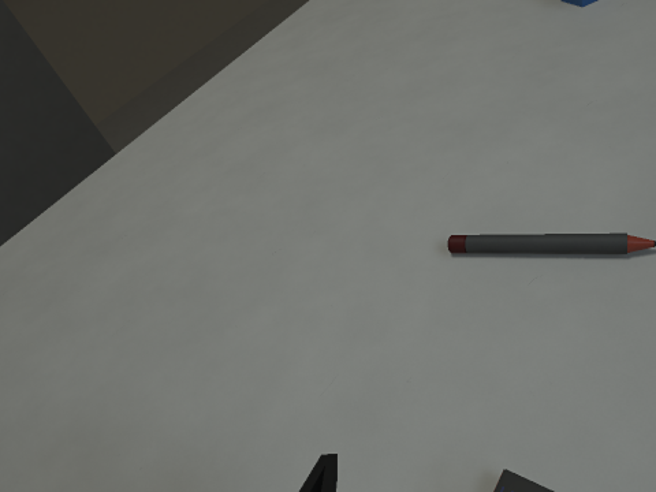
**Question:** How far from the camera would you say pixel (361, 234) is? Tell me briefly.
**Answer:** The estimated depth of pixel (361, 234) from the camera is 13.3 inches.

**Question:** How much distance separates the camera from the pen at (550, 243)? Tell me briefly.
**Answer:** The pen at (550, 243) sits 10.1 inches from the camera.

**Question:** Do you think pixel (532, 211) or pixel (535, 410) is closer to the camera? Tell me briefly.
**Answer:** Of pixel (532, 211) and pixel (535, 410), the one in front from the camera's view is pixel (535, 410).

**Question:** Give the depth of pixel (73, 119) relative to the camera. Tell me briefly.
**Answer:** The camera is separated from pixel (73, 119) by 69.4 inches.

